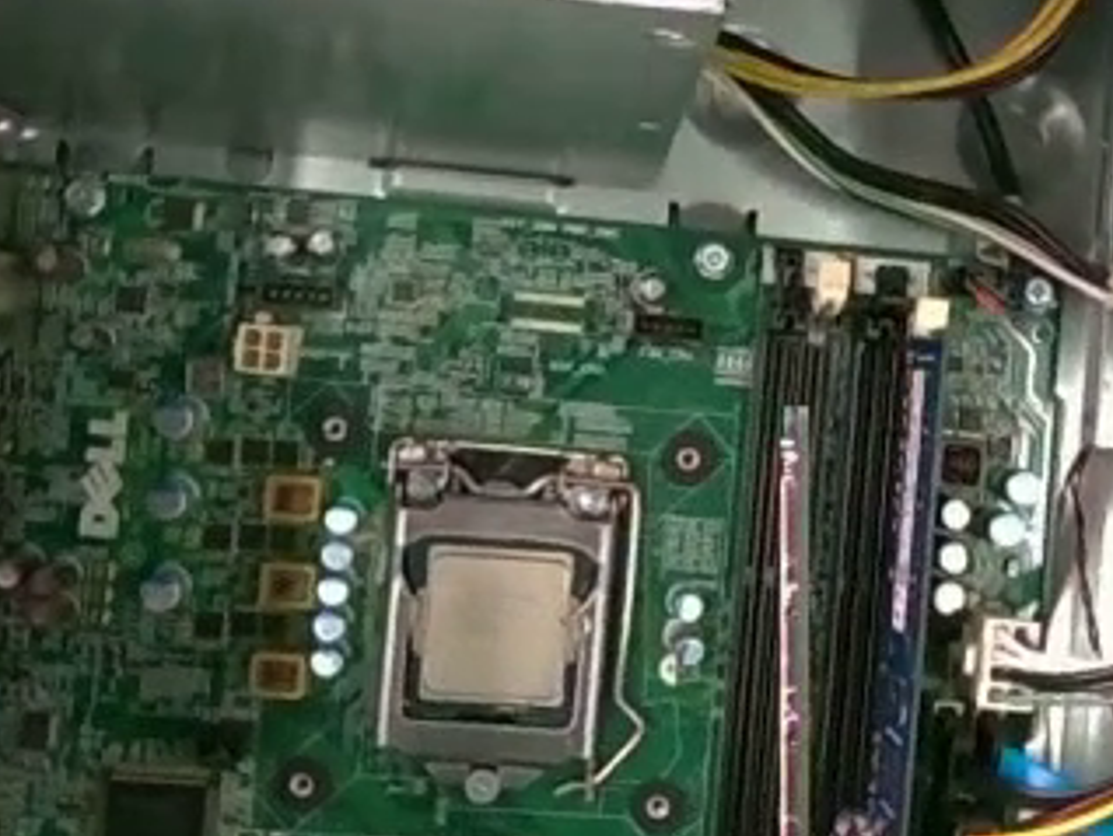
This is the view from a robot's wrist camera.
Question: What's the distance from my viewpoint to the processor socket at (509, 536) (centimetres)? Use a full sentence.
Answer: In camera coordinates, the processor socket at (509, 536) has a depth of 29.2 cm.

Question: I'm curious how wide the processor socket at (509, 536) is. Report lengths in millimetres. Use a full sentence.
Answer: Width-wise, the processor socket at (509, 536) comes in at 49 mm.

